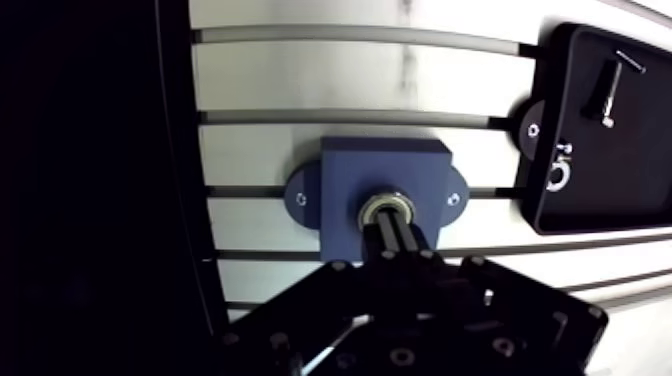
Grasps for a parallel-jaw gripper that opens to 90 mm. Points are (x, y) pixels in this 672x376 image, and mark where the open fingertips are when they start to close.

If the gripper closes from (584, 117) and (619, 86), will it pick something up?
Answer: No

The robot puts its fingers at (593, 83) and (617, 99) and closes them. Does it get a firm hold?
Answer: Yes

